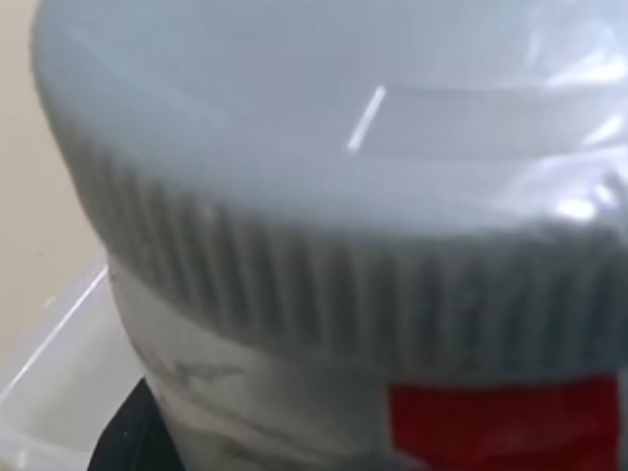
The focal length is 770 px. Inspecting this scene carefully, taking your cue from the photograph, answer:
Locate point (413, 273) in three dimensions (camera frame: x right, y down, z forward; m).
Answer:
(0.006, 0.002, 0.045)

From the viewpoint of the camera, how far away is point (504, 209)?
4.4 cm

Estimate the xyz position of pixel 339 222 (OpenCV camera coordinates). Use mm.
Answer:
(2, -1, 45)

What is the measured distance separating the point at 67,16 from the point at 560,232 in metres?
0.041

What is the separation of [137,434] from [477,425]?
0.045m

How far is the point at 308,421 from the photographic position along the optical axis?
57mm

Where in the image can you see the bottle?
[39, 405]

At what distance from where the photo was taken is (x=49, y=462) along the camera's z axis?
0.198 metres

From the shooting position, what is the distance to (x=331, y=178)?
4.6cm

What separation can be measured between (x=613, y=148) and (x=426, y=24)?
0.017m

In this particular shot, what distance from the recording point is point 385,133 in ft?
0.158

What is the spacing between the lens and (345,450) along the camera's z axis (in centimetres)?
5.7

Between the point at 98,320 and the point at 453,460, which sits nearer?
the point at 453,460

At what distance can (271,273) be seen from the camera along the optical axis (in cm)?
4.9

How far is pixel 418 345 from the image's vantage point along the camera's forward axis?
4.9 centimetres

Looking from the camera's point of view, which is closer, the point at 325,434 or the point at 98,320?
the point at 325,434

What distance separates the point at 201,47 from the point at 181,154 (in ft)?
0.033
